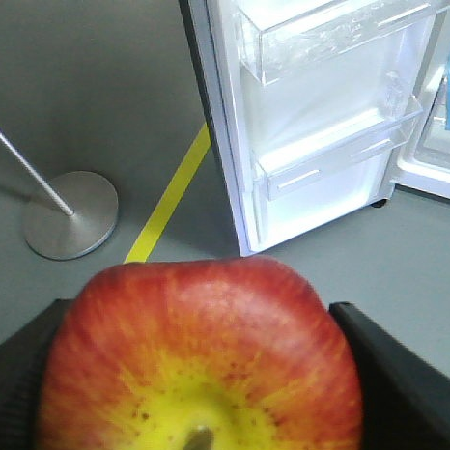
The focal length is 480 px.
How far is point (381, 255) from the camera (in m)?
1.162
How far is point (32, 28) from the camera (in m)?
1.838
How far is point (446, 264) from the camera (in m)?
1.127
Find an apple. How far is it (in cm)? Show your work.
Position in the image: (201, 361)
Opposite edges: (48, 360), (352, 360)
Apparent size = 352 - 48 = 304 px
Real size ≈ 5.9 cm
Depth = focal length · real size / apparent size = 480 · 5.9 / 304 = 9.3 cm
